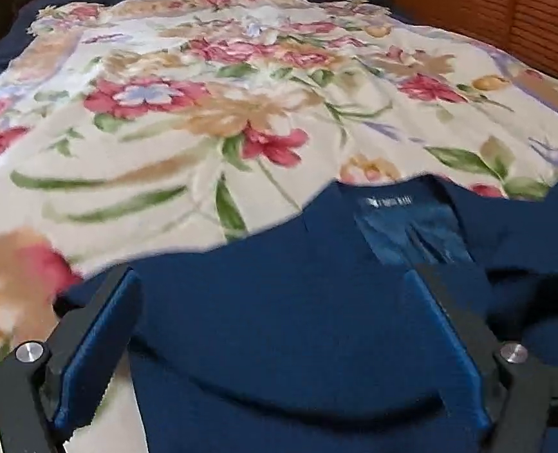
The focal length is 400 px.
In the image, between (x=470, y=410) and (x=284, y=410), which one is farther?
(x=284, y=410)

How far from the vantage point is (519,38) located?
903 mm

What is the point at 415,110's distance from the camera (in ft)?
1.93

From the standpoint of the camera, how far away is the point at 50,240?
31.0 centimetres

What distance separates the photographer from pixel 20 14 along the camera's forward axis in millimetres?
1059

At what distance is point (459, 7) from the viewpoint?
3.629 feet

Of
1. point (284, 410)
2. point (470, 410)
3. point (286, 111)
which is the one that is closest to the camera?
point (470, 410)

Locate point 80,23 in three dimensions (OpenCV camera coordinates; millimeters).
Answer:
(-640, -628, 1033)

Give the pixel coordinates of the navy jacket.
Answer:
[346,318]

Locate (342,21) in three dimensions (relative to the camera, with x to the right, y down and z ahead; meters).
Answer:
(0.209, -0.652, 1.147)

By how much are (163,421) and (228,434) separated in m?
0.04

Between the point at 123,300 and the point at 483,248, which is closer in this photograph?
the point at 123,300

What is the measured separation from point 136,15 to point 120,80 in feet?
2.23

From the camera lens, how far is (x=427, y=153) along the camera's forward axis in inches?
19.23

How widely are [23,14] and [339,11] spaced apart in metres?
1.16

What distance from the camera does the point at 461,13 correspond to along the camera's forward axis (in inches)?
43.50

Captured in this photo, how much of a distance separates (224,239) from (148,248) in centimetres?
6.5

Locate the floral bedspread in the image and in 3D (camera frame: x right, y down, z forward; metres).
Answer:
(153, 138), at (-0.156, -0.107, 0.467)

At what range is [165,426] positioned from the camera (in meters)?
0.18
